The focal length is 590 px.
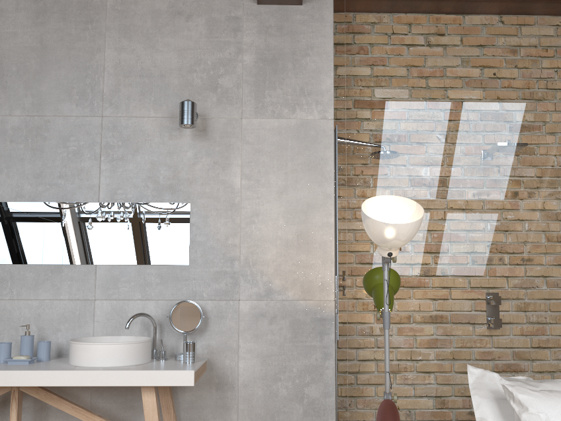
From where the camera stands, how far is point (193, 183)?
143 inches

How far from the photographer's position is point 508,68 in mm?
3081

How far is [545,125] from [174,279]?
7.41 feet

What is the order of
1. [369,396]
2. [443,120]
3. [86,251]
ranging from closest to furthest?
[369,396], [443,120], [86,251]

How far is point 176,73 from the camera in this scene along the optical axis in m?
3.73

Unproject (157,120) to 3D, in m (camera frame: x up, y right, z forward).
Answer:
(0.56, -0.76, 3.69)

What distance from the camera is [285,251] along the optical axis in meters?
3.58

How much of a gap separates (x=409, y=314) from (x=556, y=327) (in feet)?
2.44

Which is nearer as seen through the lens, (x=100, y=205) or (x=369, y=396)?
(x=369, y=396)

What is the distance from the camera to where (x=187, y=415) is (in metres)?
3.45

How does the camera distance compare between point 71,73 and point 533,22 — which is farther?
point 71,73

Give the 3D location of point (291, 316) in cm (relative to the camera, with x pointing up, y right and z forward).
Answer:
(-64, 7, 353)

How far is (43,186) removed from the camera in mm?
3630

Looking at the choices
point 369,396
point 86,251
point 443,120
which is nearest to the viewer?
point 369,396

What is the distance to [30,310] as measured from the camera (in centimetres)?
353

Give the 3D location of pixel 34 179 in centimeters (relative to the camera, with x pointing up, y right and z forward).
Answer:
(19, -151, 363)

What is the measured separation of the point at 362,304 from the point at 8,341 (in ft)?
6.97

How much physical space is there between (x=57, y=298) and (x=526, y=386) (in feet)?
8.62

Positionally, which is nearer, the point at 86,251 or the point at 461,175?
the point at 461,175

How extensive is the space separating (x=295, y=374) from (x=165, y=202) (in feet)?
4.28

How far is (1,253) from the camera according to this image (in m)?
3.57

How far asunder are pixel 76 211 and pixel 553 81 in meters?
2.82

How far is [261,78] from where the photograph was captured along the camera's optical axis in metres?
3.72
